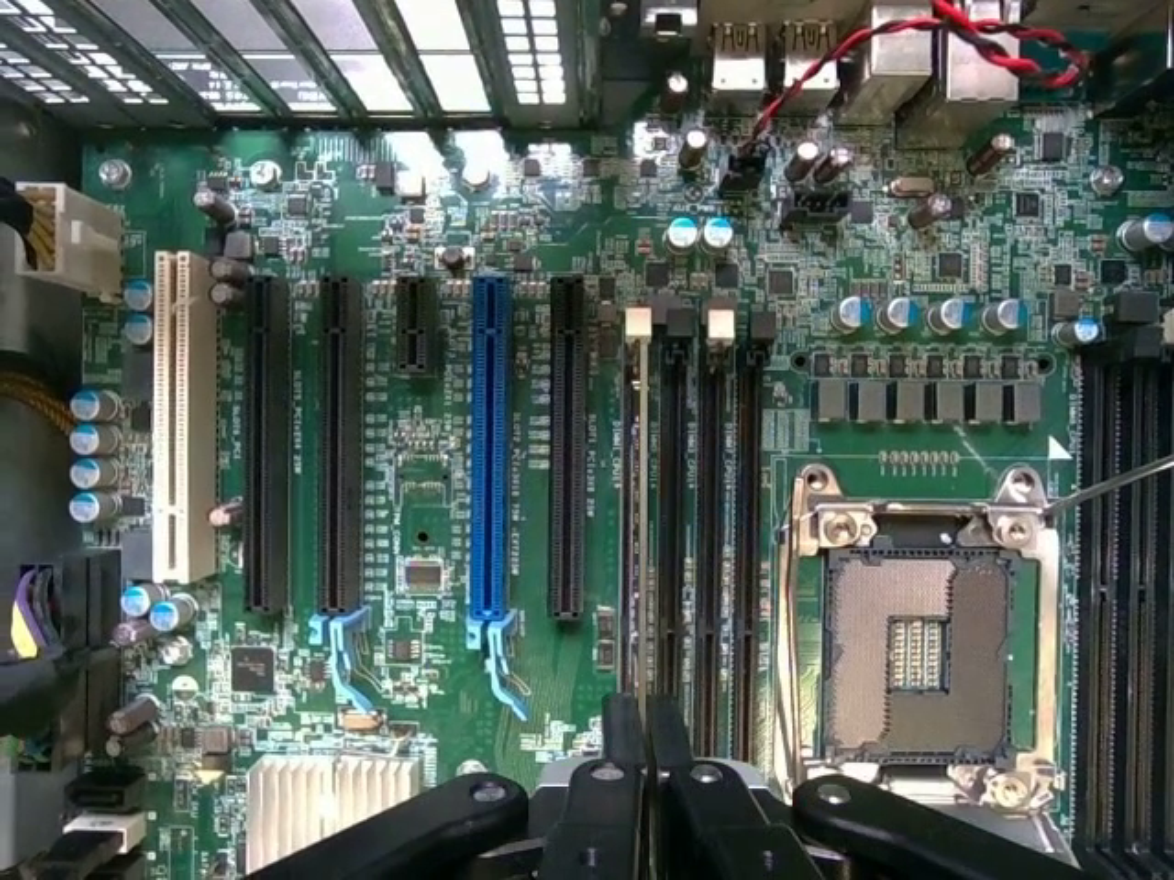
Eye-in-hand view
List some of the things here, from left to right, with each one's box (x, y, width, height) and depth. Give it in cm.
cylindrical capacitor: [70, 456, 51, 35], 19.0 cm
cylindrical capacitor: [70, 424, 51, 32], 19.0 cm
cylindrical capacitor: [70, 491, 51, 33], 19.0 cm
cylindrical capacitor: [70, 389, 51, 33], 19.1 cm
cylindrical capacitor: [106, 693, 54, 42], 19.5 cm
cylindrical capacitor: [119, 583, 50, 35], 19.2 cm
cylindrical capacitor: [149, 594, 49, 38], 19.2 cm
white PCI slot: [152, 251, 64, 334], 18.5 cm
cylindrical capacitor: [193, 189, 44, 37], 18.8 cm
black PCIe slot: [242, 277, 50, 337], 19.3 cm
black PCIe slot: [317, 277, 48, 337], 19.0 cm
black PCIe slot: [548, 277, 39, 345], 19.1 cm
cylindrical capacitor: [679, 128, 29, 44], 18.5 cm
cylindrical capacitor: [783, 141, 37, 42], 18.4 cm
cylindrical capacitor: [811, 147, 42, 38], 18.4 cm
cylindrical capacitor: [906, 192, 46, 39], 18.4 cm
cylindrical capacitor: [926, 297, 41, 39], 18.8 cm
cylindrical capacitor: [967, 134, 49, 42], 18.3 cm
cylindrical capacitor: [980, 301, 44, 35], 18.8 cm
cylindrical capacitor: [1117, 213, 57, 40], 18.9 cm

